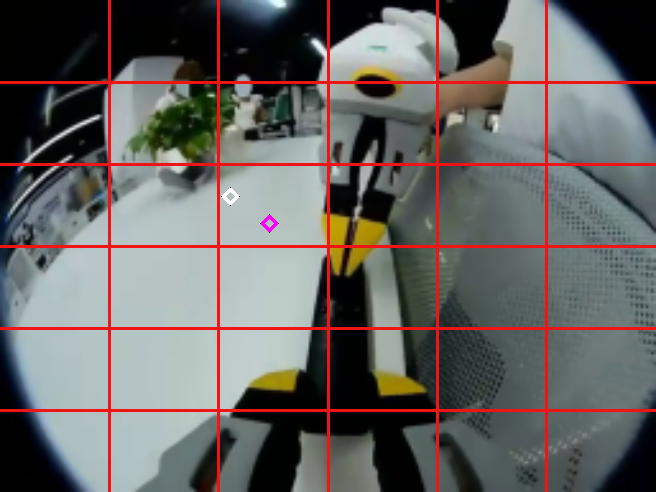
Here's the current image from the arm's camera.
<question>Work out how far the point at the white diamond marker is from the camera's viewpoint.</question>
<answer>Around 38.5 cm.</answer>
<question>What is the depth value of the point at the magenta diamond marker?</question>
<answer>Around 28.4 cm.</answer>
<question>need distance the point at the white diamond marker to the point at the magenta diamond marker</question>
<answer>Around 18.1 cm.</answer>
